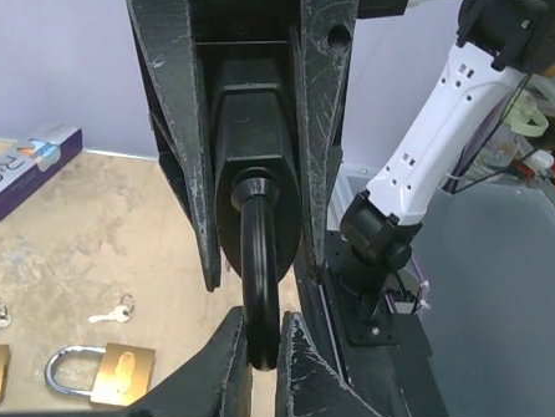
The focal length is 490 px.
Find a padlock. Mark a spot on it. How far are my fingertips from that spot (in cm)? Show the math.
Where the fingertips would meet: at (267, 319), depth ≈ 14.8 cm
Padlock: at (127, 366), depth ≈ 48.9 cm
Forward = object depth - fingertip depth = 48.9 - 14.8 = 34.1 cm
Right of the fingertips ≈ -16.0 cm
Down from the fingertips ≈ 10.4 cm
Straight-line distance = √(forward² + right² + down²) = √(34.1² + (-16.0)² + 10.4²) = 39.1 cm
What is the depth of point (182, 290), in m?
0.594
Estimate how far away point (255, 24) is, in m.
0.176
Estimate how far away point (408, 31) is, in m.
0.737
